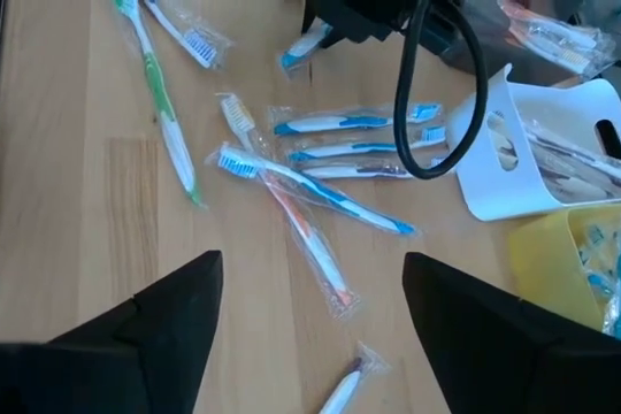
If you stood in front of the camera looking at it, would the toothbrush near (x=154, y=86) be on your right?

yes

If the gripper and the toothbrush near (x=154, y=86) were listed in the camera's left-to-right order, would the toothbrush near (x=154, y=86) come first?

yes

